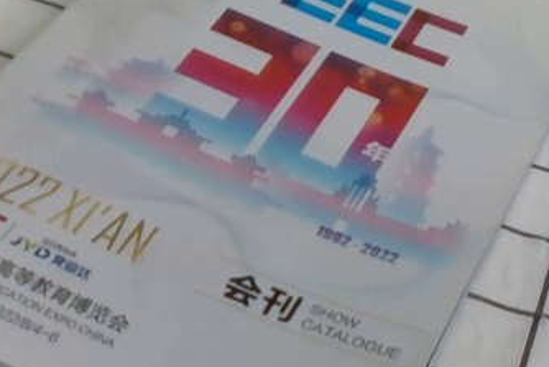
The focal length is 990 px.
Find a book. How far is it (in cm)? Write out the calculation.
Location: (204, 226)
Opposite edges: (17, 57), (467, 282)
Size in the image = sqrt((467 - 17)**2 + (282 - 57)**2) = 503 px
Real size ~ 21.5 cm
Depth = focal length * real size / size in the image = 990 * 21.5 / 503 = 42.3 cm
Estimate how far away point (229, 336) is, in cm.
36.0
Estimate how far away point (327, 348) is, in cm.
36.1
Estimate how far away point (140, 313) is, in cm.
36.4
